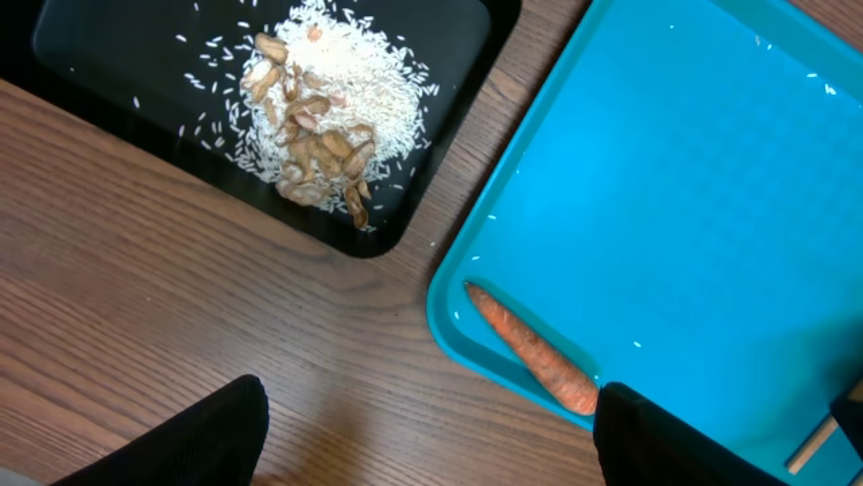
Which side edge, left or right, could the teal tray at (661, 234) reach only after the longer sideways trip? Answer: left
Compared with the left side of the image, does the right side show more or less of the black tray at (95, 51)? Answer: less
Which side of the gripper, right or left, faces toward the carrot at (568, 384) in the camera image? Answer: right
